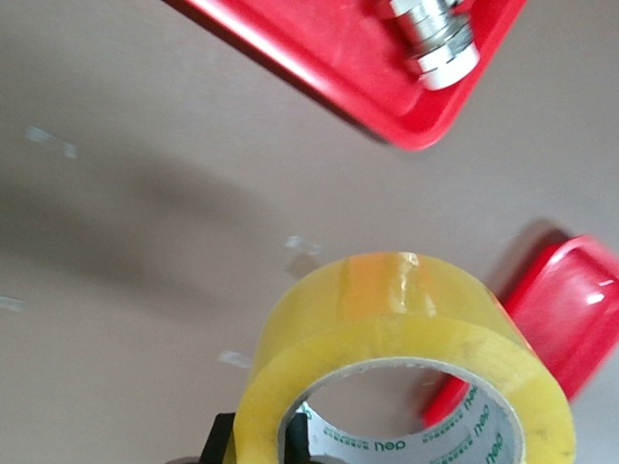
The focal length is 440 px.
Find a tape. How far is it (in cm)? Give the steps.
Location: (386, 308)
Edge pixels: (247, 381), (565, 401)
Size in the image = √((565 - 247)² + (401 - 381)²) = 319 px
Physical size ≈ 9.3 cm
Distance from the camera = focal length · physical size / size in the image = 440 · 9.3 / 319 = 12.8 cm
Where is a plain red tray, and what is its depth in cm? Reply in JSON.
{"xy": [331, 47], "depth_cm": 32.5}
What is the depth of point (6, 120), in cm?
27.5
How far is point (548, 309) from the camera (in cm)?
57.4
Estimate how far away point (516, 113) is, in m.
0.421
